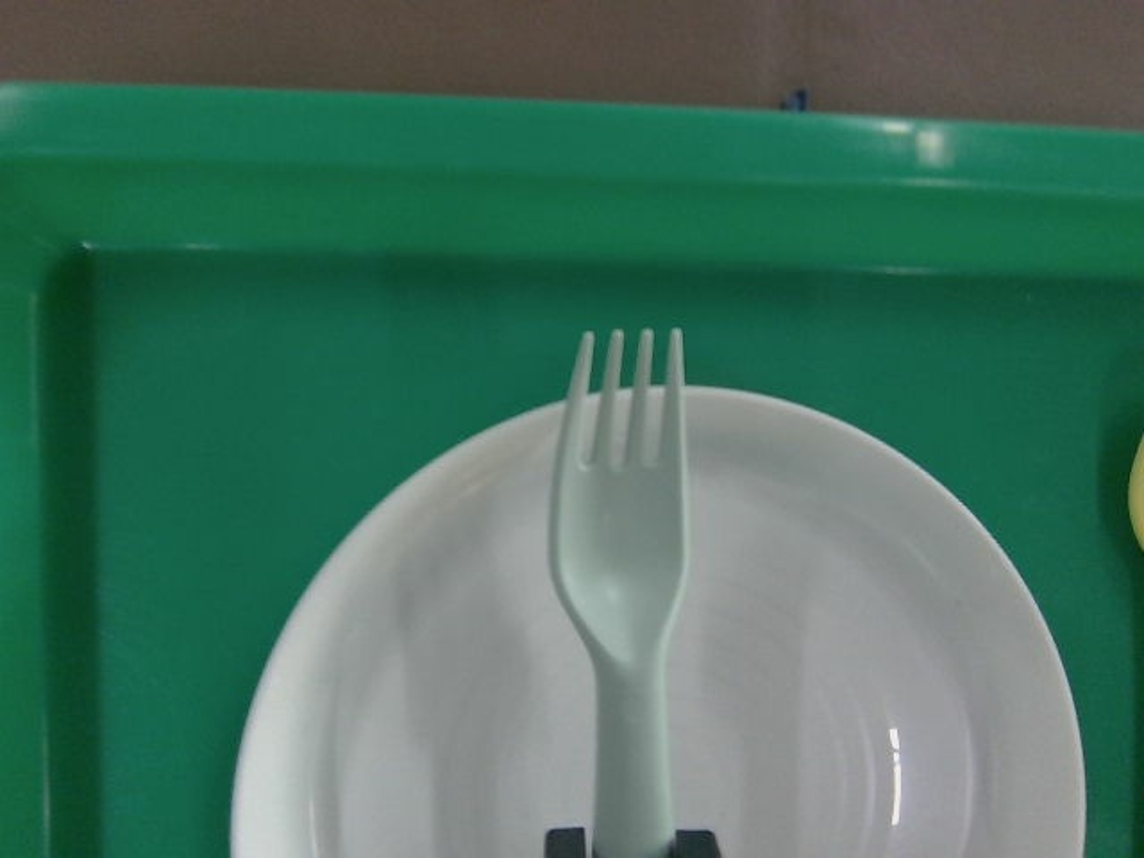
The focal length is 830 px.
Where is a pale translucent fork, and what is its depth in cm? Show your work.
Location: (617, 535)
Edge pixels: (558, 594), (680, 594)
Span in the image = 680 − 558 = 122 px
Actual span ≈ 2.4 cm
Distance = focal length × actual span / span in the image = 830 × 2.4 / 122 = 16.3 cm
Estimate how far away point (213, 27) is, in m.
0.188
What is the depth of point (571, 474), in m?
0.177
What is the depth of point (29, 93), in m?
0.152
